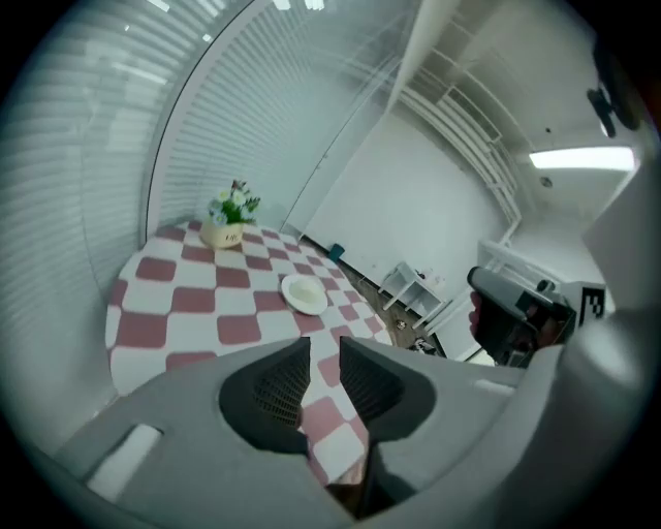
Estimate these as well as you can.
**Guess how far the point at (288,249) is from the lens.
A) 7.8 inches B) 43.9 inches C) 24.7 inches D) 13.9 inches**
C

**Is the point at (200,256) at less than 6.6 inches from the camera?
A) Yes B) No**
B

**Which object, the point at (346,289) or the point at (261,211), has more distance to the camera?
A) the point at (261,211) B) the point at (346,289)**
A

